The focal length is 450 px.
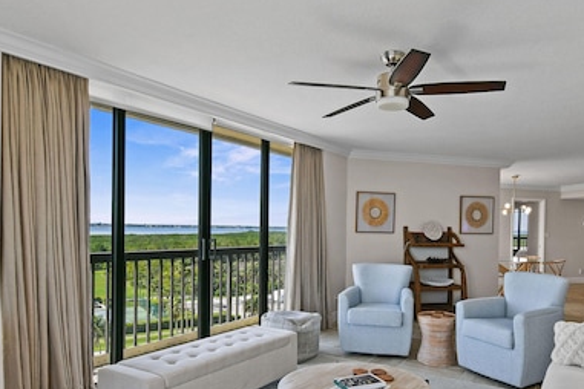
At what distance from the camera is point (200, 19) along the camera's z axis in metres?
2.48

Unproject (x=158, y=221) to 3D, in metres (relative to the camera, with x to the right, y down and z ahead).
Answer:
(-1.22, 0.27, 4.28)

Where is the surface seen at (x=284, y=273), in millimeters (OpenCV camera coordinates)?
(-80, 1024, 5671)

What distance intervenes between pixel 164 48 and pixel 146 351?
2846mm

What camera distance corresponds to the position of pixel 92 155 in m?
3.82

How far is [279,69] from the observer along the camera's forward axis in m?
3.17

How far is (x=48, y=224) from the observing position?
9.80 feet

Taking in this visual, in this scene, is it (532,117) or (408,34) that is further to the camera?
(532,117)

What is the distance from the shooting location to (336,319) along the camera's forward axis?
571cm

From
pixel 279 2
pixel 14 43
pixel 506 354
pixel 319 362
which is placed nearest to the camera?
pixel 279 2

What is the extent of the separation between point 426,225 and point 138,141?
395 cm

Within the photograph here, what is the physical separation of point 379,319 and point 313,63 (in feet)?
8.11

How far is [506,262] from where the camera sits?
936 cm

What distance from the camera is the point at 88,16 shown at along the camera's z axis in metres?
2.52

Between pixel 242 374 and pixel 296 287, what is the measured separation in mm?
2115

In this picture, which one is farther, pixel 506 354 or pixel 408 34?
pixel 506 354

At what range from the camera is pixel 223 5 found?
2316 millimetres

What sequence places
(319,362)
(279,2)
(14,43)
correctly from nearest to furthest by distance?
1. (279,2)
2. (14,43)
3. (319,362)

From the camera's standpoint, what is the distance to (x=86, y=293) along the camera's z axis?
3.20m

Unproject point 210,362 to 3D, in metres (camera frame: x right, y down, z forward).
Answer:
(-0.51, 1.08, 2.82)

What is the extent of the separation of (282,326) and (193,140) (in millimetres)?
2008

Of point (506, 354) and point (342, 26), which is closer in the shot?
point (342, 26)

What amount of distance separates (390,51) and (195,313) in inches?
129
